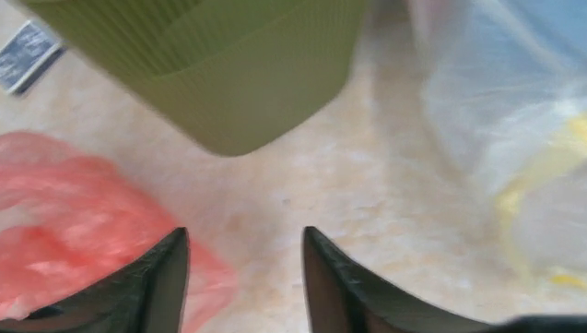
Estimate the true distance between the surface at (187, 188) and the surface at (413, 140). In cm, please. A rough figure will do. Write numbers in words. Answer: Twenty-four centimetres
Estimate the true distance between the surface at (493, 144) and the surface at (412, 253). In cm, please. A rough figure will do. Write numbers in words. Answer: Sixteen centimetres
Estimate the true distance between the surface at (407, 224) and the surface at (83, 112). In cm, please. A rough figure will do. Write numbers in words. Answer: Thirty-nine centimetres
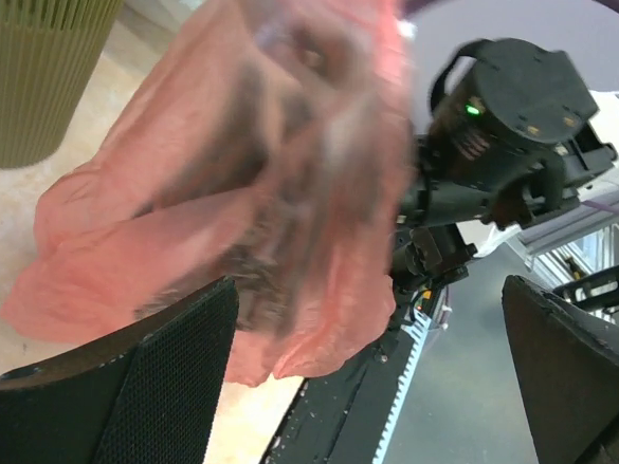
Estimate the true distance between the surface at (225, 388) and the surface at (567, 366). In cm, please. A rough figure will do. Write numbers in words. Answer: Forty-three centimetres
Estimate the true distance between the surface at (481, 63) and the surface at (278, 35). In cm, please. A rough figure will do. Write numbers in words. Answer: Nine centimetres
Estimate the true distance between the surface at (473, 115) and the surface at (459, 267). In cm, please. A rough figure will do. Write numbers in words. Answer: Thirty-nine centimetres
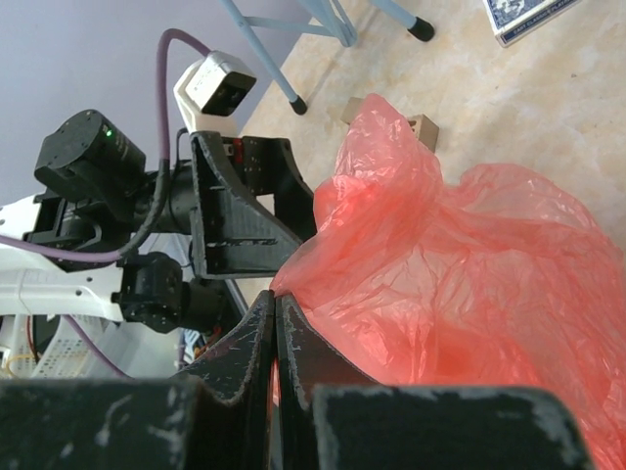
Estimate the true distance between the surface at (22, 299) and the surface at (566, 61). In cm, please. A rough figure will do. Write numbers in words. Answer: Fifty-eight centimetres
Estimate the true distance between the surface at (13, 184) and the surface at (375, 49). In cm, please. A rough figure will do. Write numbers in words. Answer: Fifty-nine centimetres
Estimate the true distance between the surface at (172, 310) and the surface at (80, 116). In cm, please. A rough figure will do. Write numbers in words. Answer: Twenty-seven centimetres
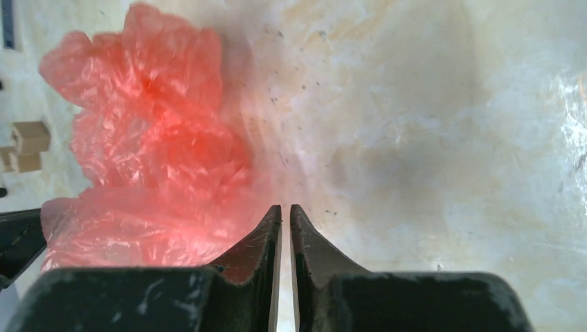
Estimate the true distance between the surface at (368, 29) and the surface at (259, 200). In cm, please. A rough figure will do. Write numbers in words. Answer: Thirteen centimetres
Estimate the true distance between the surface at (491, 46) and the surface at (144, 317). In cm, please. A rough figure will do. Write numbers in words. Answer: Sixteen centimetres
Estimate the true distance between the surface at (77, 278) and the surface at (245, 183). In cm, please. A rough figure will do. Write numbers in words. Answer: Nineteen centimetres
